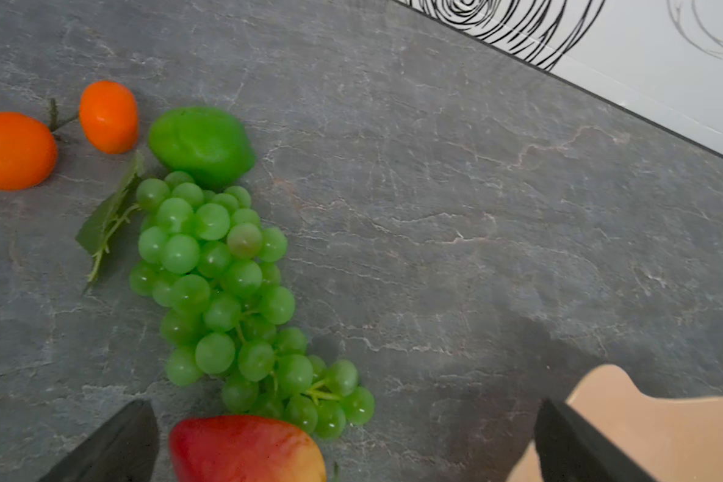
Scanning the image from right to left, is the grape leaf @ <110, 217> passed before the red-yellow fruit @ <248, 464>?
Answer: No
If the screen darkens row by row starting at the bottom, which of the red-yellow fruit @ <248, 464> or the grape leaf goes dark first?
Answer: The red-yellow fruit
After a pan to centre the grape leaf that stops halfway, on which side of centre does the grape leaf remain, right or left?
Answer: Left
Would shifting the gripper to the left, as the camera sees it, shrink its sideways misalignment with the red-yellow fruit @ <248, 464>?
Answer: Yes
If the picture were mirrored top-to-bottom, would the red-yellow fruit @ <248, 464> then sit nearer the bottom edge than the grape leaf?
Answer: No
